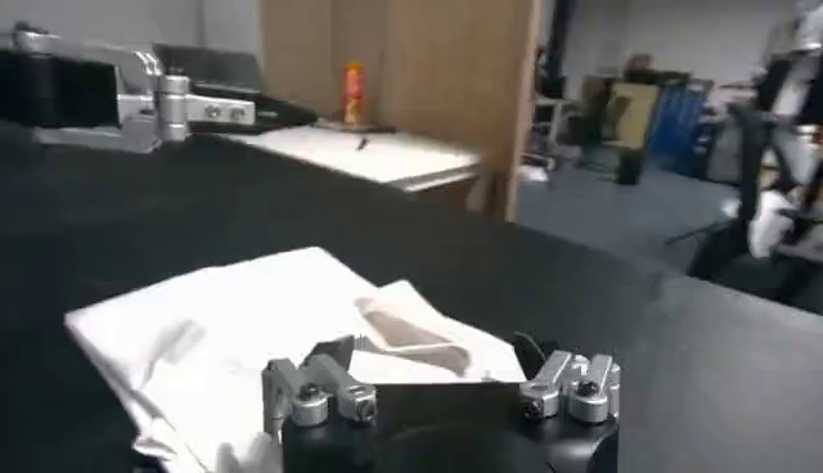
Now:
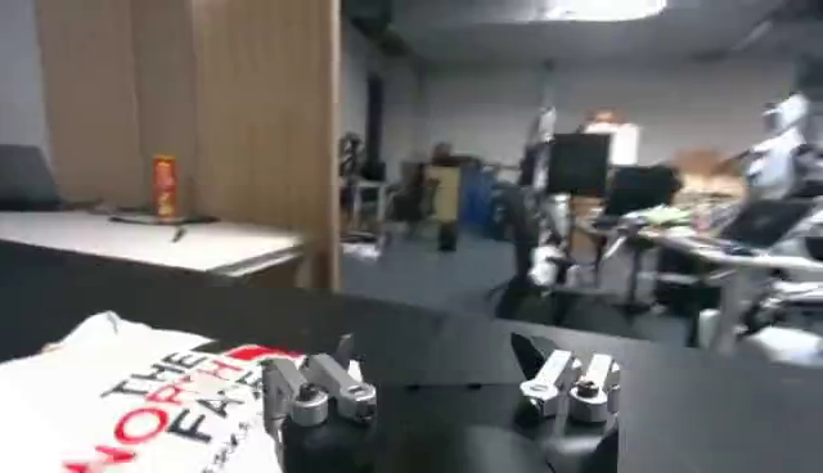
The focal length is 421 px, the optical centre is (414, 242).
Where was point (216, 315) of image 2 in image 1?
[402, 234]
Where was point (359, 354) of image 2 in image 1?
[559, 307]
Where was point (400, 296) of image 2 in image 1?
[565, 227]
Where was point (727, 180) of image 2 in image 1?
out of view
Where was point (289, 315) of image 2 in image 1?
[476, 245]
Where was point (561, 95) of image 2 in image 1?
out of view
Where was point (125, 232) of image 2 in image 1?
[316, 137]
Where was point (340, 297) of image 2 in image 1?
[529, 231]
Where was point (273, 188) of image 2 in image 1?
[453, 100]
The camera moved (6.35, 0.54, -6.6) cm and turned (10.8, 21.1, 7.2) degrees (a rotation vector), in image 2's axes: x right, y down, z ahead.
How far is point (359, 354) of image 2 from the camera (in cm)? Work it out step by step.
Match in image 1: (559, 307)
Lens distortion: small
Without the rotation = (559, 307) rotated by (-10.8, -21.1, -7.2) degrees = (413, 377)
Shift in x = 413 - 359 = 54 px
Pixels from centre = 413 - 414 = -1 px
Depth = (focal length * move right - pixels from centre * move ahead) / shift = (421 * 6.35 - (-1) * (-6.6)) / 54 = (2673.35 - 6.6) / 54 = 2666.75 / 54 = 49.4 cm
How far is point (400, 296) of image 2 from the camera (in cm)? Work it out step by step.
Match in image 1: (565, 227)
Lens distortion: small
Without the rotation = (565, 227) rotated by (-10.8, -21.1, -7.2) degrees = (406, 298)
Shift in x = 406 - 400 = 6 px, too small to triangulate
Depth ≈ 339.2 cm
